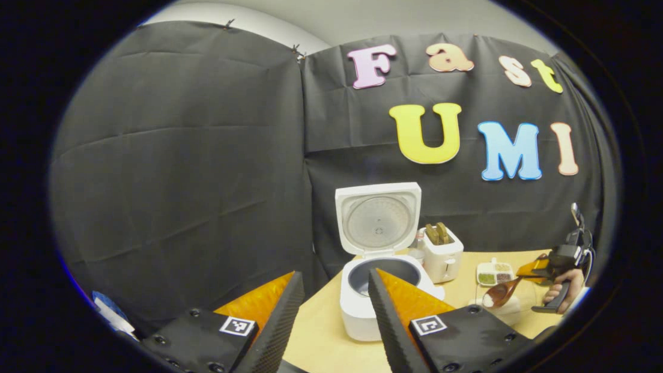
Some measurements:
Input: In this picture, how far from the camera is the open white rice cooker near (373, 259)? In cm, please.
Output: 59.2 cm.
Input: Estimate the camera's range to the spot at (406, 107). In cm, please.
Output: 85.3 cm.
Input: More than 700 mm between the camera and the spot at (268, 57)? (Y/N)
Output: Y.
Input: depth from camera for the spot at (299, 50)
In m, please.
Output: 1.183 m.
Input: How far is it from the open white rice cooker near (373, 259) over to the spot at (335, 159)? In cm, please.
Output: 69.2 cm.
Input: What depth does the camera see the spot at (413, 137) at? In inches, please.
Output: 34.0 in.
